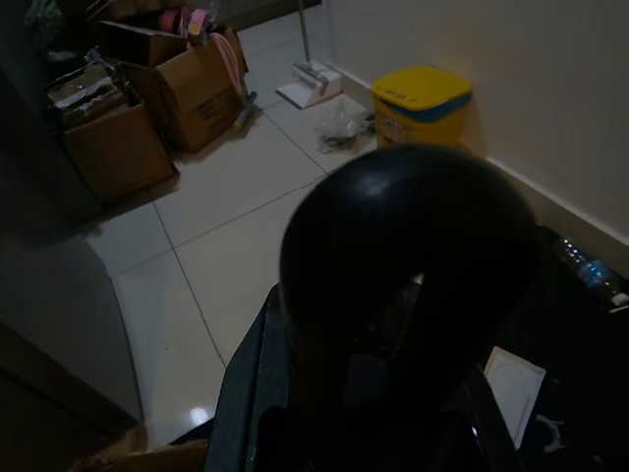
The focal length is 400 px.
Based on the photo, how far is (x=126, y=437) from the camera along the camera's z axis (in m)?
0.847

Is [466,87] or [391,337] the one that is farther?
[466,87]

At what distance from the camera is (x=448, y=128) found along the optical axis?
116.4 centimetres

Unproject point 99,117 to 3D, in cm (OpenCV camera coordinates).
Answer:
(-68.4, -36.9, 124.0)

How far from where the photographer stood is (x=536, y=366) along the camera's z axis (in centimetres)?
84.4

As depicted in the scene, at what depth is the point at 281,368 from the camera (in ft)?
0.230

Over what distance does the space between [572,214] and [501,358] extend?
43.3 centimetres

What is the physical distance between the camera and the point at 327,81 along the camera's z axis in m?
1.700

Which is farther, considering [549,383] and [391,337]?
[549,383]

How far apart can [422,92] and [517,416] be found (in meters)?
0.831

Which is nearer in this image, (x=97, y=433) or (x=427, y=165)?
(x=427, y=165)

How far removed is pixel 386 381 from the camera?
0.070m

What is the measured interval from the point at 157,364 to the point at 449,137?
3.335 ft

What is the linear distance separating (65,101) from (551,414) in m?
1.502

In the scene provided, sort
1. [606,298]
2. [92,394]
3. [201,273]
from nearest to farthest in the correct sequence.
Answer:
1. [92,394]
2. [606,298]
3. [201,273]

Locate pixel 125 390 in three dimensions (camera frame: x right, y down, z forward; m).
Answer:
(-0.407, 0.327, 0.834)

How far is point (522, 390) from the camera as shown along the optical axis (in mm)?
807

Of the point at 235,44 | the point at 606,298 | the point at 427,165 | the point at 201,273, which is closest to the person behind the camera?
the point at 427,165

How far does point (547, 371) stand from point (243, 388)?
0.951 meters

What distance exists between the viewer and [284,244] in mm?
61

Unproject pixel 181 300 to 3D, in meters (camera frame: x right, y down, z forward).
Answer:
(-0.371, 0.176, 1.077)

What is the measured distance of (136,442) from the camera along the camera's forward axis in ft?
2.767

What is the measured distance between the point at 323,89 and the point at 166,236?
92.2 cm
